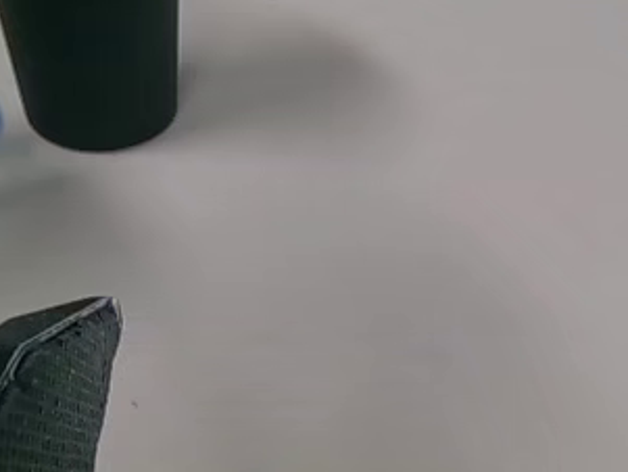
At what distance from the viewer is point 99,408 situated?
0.10m

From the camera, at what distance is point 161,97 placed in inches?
12.74

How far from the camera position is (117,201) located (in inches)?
11.77

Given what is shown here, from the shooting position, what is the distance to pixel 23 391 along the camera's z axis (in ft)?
0.24

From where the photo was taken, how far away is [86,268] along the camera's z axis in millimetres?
270

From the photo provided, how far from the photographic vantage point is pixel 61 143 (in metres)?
0.32

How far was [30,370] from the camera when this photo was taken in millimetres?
75
